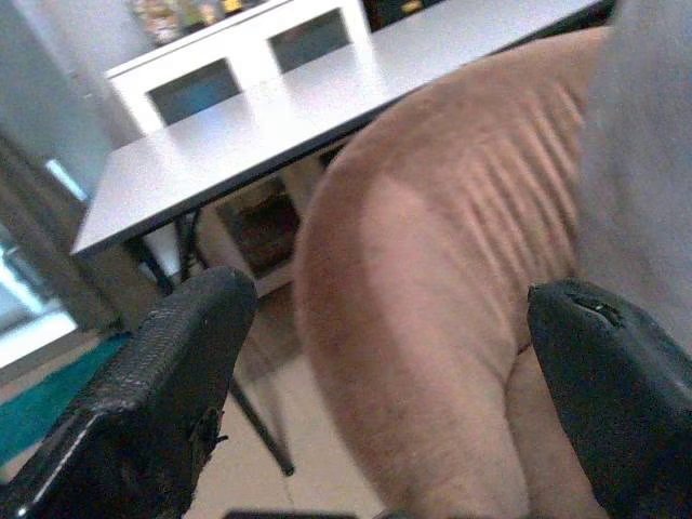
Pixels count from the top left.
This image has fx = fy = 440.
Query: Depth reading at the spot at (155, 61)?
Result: Its depth is about 105.6 cm.
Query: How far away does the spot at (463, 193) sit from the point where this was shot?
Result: Roughly 56.3 cm from the viewpoint.
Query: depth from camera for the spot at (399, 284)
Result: Roughly 44.7 cm from the viewpoint.
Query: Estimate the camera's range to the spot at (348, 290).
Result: 43.7 cm or so.
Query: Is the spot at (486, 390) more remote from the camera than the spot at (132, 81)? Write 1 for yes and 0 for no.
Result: 0
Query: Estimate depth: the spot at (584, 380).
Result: Close to 7.9 cm.
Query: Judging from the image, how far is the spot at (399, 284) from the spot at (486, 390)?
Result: It comes to 16.0 cm.
